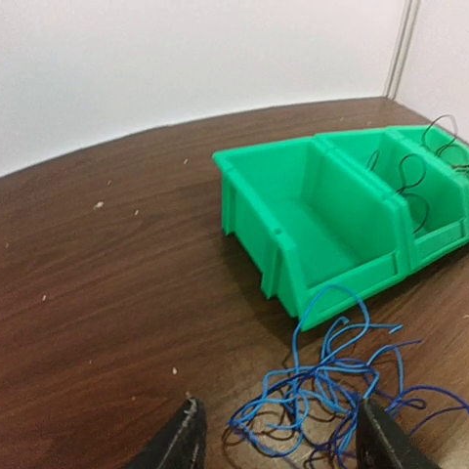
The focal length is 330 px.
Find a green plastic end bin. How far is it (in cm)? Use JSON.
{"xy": [316, 227], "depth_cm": 36.1}
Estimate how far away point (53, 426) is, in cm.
17.9
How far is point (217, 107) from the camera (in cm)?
58.8
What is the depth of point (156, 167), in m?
0.426
